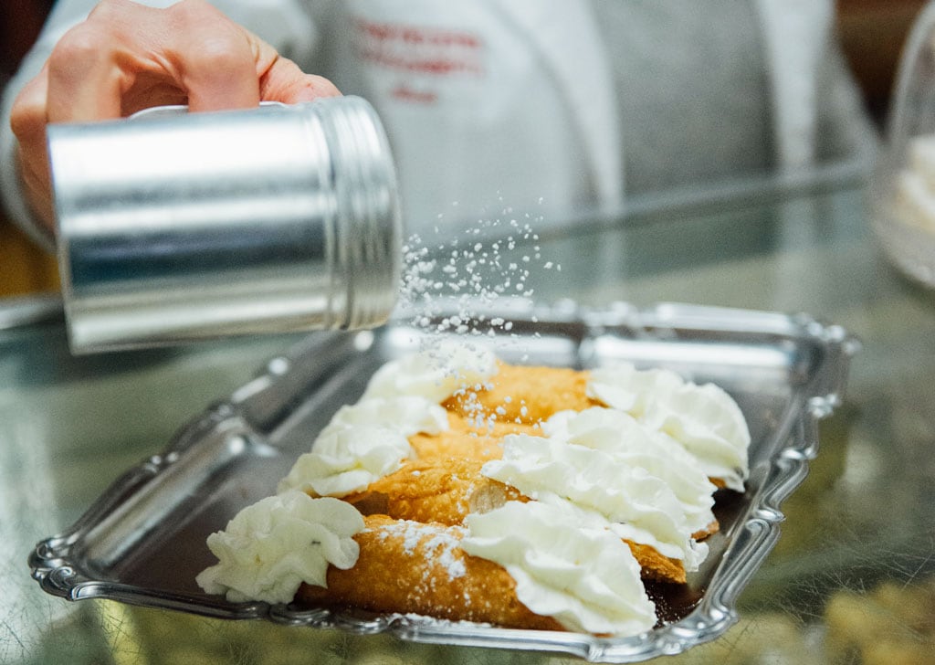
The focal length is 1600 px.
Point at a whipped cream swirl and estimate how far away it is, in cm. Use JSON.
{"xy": [601, 492], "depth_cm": 52.9}
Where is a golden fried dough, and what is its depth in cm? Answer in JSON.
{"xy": [424, 577], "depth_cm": 50.4}
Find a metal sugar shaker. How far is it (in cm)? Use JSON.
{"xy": [225, 223], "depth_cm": 44.2}
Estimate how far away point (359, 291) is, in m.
0.465
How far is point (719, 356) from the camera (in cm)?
67.3
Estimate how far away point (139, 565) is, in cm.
53.5
